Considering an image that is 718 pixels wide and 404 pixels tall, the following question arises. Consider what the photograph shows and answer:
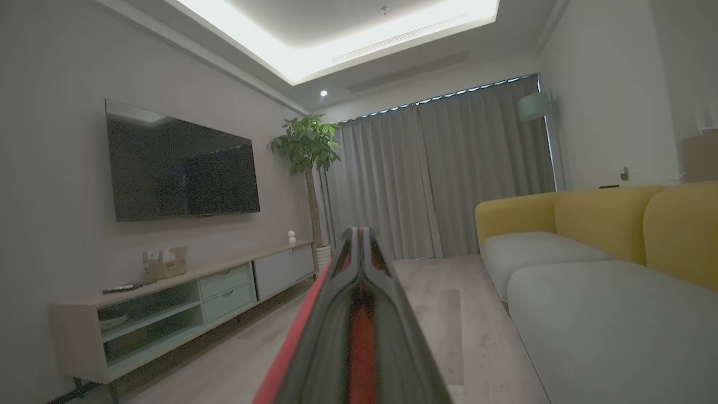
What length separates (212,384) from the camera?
1.336 m

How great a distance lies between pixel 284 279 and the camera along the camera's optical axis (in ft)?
8.099

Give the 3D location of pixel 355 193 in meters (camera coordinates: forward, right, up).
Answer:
(3.995, -0.058, 0.299)

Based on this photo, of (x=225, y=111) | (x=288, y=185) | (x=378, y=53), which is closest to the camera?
(x=225, y=111)

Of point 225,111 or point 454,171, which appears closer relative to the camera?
point 225,111

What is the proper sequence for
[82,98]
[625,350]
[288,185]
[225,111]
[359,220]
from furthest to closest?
[359,220], [288,185], [225,111], [82,98], [625,350]

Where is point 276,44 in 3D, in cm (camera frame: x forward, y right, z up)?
(269.8, -82.5, 169.9)

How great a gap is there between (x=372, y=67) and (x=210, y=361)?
3.133 m

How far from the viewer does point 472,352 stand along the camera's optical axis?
4.347 feet

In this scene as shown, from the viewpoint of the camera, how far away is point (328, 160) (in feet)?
10.806

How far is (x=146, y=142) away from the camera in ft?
5.711

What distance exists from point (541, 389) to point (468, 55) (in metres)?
3.316

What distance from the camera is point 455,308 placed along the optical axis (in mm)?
1870

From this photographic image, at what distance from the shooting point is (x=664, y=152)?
1.428 meters

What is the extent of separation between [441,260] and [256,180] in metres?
2.331

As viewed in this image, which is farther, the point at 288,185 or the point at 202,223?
the point at 288,185

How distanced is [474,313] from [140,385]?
6.423 ft

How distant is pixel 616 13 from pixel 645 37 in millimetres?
360

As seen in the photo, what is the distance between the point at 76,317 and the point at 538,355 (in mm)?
1958

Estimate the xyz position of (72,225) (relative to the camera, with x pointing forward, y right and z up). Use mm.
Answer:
(1411, -1554, -62)

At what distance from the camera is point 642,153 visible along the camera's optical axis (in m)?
1.622

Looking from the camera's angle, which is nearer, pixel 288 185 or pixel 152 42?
pixel 152 42

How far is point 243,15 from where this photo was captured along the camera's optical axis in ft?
7.273
